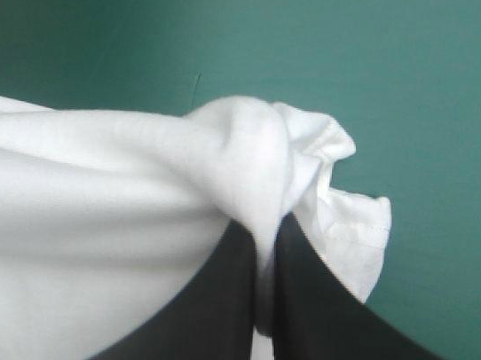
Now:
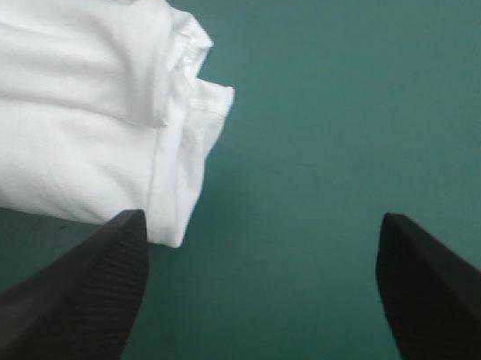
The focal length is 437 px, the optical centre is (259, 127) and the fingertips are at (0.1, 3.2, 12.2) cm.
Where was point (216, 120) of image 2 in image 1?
[373, 257]
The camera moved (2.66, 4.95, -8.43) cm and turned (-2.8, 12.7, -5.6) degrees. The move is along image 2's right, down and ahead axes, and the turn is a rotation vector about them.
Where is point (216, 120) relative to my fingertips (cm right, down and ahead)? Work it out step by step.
Match in image 1: (373, 257)
Lens distortion: small
Without the rotation = (373, 257) rotated by (2.8, -12.7, 5.6) degrees = (261, 236)
Parallax in y = 236 - 120 = 116 px
Pixels from centre = 236 - 127 = 109 px
Depth = (focal length × move down - pixels from centre × move ahead) / parallax = (437 × 4.95 - 109 × (-8.43)) / 116 = (2163.15 - (-918.87)) / 116 = 3082.02 / 116 = 26.6 cm
Right of the camera = (x - centre x) × depth / focal length = (216 - 259) × 26.6 / 437 = -2.6 cm
Down from the camera = (y - centre y) × depth / focal length = (120 - 127) × 26.6 / 437 = -0.4 cm
Offset = (right, down, depth) - fingertips = (-2.6, -0.4, 26.6) - (0.1, 3.2, 12.2) = (-2.7, -3.6, 14.4) cm
Is that point where the fingertips would close? no
